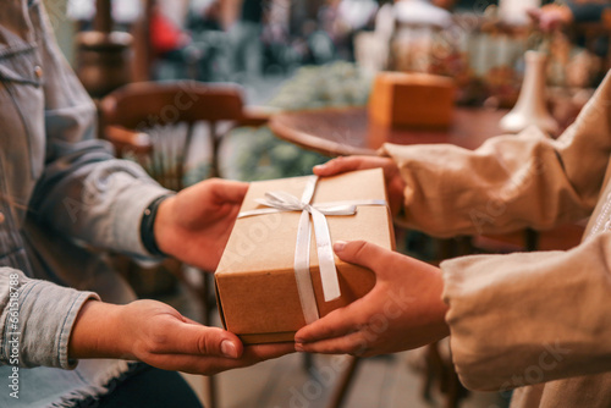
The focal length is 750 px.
A straight line from the cuff of sleeve at (408, 182) to the round table top at (375, 134) would be 0.398 m long.
Measured in 3D, the distance from the ceramic vase at (530, 99) to the cardboard box lid at (282, 226) is 0.798 m.
Relative to the camera, the round table top at (375, 134) is deeper than the cuff of sleeve at (408, 182) by 0.385 m.
In the comparison between the cardboard box lid at (282, 226) and the spot at (490, 298), the closer to the camera is the spot at (490, 298).
Measured from the camera, the farther of the ceramic vase and the white ribbon is the ceramic vase.
